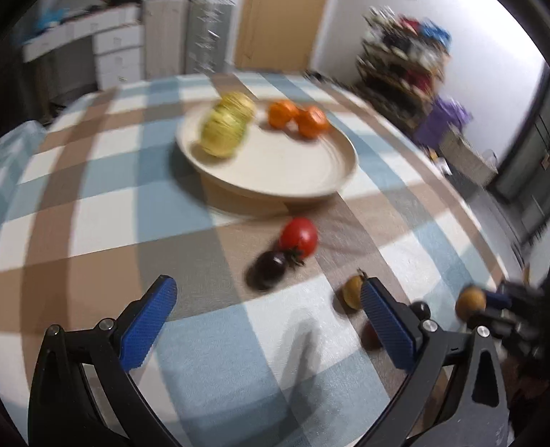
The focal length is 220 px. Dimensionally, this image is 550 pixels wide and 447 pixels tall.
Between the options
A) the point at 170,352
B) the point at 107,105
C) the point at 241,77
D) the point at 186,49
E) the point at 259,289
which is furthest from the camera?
the point at 186,49

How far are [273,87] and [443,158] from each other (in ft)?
3.23

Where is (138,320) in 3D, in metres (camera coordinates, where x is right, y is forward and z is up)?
(-0.051, 0.066, -0.037)

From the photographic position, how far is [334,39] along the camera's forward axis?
1.75m

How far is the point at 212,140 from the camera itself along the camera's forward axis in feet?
0.62

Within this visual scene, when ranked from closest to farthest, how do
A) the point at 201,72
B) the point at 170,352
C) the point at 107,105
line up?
the point at 170,352
the point at 107,105
the point at 201,72

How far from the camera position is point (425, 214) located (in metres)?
0.25

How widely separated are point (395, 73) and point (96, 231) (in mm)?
1868

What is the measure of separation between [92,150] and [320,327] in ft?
1.02

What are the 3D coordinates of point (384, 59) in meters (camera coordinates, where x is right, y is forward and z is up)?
(0.896, 1.240, 1.291)

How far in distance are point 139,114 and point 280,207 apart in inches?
10.38

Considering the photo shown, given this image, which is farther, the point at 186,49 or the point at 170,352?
the point at 186,49

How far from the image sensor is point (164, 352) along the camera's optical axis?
0.352 feet

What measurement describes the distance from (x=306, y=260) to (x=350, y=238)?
0.05m

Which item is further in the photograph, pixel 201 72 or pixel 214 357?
pixel 201 72

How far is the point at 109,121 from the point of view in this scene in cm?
23.9

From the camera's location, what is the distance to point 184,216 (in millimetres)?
172

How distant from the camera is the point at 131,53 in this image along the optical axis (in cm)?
93.5

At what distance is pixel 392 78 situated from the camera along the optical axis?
1200 millimetres

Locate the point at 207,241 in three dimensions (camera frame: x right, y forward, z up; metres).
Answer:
(-0.051, 0.163, -0.014)

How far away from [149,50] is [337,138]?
5.296ft

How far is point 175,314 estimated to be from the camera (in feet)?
0.41

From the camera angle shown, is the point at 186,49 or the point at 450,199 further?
the point at 186,49
